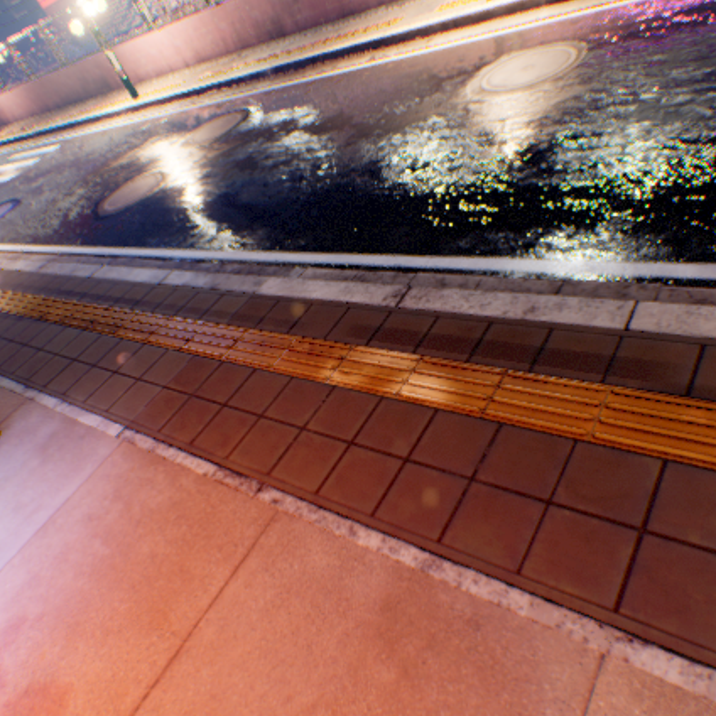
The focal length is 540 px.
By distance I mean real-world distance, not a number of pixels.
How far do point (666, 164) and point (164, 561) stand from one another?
13.8 feet

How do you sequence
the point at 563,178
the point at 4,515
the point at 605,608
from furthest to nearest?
the point at 563,178
the point at 4,515
the point at 605,608

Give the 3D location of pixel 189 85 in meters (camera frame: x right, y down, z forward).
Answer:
(-3.97, -6.39, 13.14)

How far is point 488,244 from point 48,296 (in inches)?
193

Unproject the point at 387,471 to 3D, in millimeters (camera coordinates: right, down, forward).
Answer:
(141, 552, 2562)

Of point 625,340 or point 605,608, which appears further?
point 625,340

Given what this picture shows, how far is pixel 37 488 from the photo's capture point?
3.49 m

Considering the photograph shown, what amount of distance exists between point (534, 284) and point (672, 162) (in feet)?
5.01

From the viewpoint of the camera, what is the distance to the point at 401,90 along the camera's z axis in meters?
7.58

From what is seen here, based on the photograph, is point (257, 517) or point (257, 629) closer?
point (257, 629)

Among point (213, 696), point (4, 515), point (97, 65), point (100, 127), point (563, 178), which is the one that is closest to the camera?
point (213, 696)

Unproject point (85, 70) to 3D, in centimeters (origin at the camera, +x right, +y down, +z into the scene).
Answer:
(-848, -888, 1731)

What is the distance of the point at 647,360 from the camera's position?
8.22 feet

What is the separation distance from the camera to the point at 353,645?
200 centimetres

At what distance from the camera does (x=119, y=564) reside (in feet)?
8.98

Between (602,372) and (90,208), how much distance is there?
899cm

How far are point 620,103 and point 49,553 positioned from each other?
5622 millimetres

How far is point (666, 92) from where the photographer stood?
4799mm

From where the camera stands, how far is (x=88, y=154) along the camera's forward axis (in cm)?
1274

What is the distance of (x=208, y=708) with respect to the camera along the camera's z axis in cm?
202

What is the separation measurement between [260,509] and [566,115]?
4.59 metres

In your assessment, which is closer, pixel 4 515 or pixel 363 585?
pixel 363 585

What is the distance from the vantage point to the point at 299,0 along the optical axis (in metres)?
11.9
